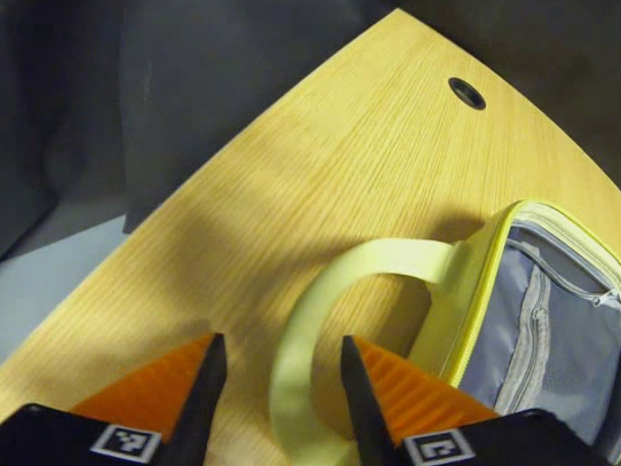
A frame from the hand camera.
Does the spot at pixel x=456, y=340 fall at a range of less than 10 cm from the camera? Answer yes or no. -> No.
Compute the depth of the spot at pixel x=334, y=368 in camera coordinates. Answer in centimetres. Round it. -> About 19 cm.
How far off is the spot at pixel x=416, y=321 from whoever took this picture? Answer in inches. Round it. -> About 9 in.
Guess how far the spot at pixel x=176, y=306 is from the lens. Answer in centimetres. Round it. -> About 18 cm.
